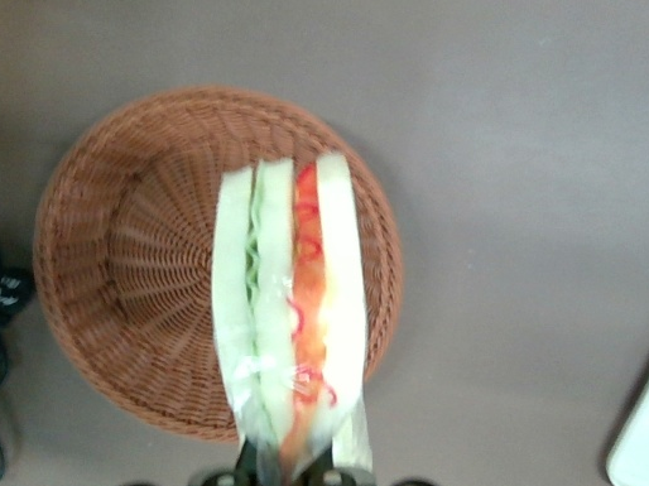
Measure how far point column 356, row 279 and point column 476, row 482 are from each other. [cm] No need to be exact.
44
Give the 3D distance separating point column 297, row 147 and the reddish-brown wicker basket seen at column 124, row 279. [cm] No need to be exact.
20
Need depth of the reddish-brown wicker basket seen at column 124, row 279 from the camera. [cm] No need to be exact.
44
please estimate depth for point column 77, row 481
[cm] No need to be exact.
50
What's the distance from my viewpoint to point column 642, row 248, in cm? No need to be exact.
41
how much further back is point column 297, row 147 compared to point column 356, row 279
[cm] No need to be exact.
26
